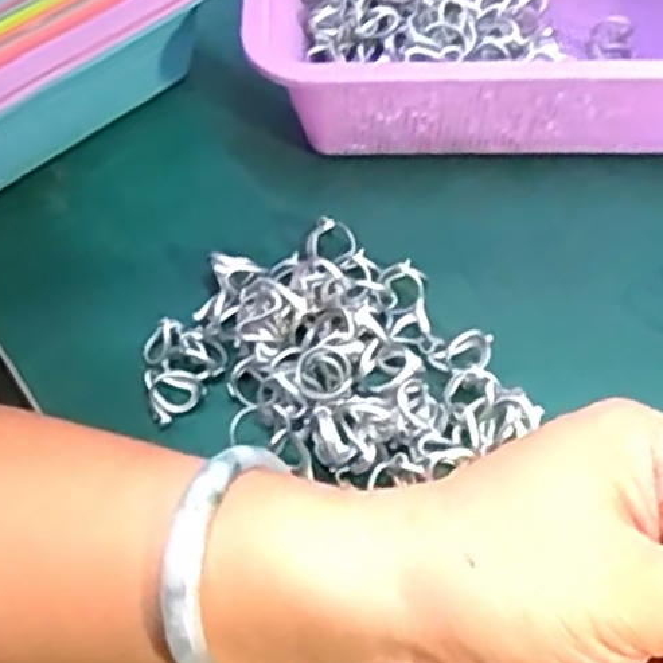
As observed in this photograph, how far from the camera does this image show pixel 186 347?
0.413 m

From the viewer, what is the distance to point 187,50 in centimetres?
54.2

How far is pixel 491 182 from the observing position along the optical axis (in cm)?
50.2

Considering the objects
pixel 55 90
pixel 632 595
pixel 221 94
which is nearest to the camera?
pixel 632 595

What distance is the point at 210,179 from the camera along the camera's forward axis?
1.639 feet

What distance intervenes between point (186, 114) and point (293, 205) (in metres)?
0.099

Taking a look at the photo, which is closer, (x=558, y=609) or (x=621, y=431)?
(x=558, y=609)

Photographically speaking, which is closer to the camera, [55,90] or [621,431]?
[621,431]

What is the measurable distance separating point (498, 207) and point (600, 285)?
71mm

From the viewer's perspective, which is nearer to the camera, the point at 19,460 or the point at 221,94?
the point at 19,460

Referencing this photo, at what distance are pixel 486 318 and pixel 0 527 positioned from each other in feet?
0.878

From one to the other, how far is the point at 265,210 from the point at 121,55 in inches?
4.22

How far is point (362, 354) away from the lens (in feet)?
1.325

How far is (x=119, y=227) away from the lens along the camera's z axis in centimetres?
47.2

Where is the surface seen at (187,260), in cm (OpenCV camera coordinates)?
(-7.2, -3.5, 45.9)

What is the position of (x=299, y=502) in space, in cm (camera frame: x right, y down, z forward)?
(-0.9, 4.4, 23.8)

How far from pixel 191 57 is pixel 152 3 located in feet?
0.296

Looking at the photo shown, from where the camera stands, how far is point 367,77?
1.425ft

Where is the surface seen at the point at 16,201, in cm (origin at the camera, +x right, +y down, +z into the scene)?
(-16.8, -6.9, 48.8)

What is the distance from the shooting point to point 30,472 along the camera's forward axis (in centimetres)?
26.0

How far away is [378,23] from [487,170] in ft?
0.359

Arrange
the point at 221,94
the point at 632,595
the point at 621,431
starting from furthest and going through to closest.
1. the point at 221,94
2. the point at 621,431
3. the point at 632,595

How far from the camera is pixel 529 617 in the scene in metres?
0.201
